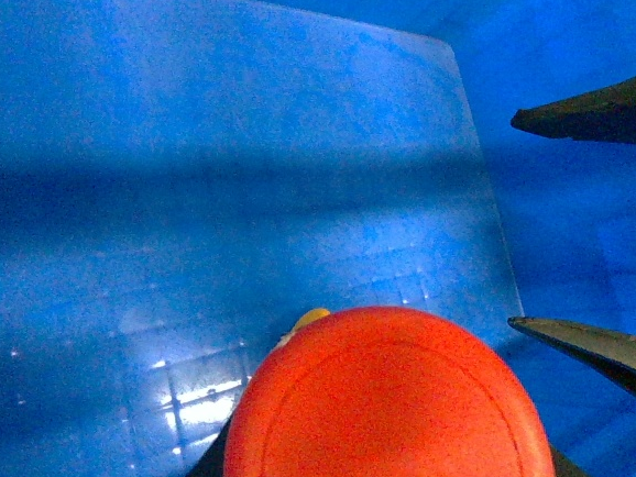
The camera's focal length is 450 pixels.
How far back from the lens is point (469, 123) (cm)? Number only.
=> 41.5
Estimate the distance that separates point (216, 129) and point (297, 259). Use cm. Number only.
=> 9.9
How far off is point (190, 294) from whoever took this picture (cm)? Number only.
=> 25.4
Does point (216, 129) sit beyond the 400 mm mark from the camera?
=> no
